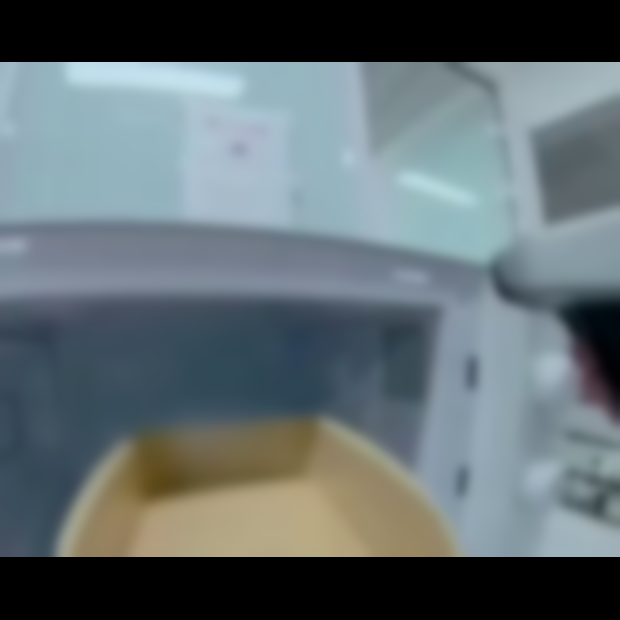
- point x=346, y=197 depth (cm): 116.3
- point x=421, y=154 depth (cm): 146.2
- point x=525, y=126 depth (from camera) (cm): 169.4
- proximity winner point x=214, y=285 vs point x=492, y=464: point x=214, y=285
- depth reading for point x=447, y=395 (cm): 22.6
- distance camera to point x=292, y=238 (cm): 17.2
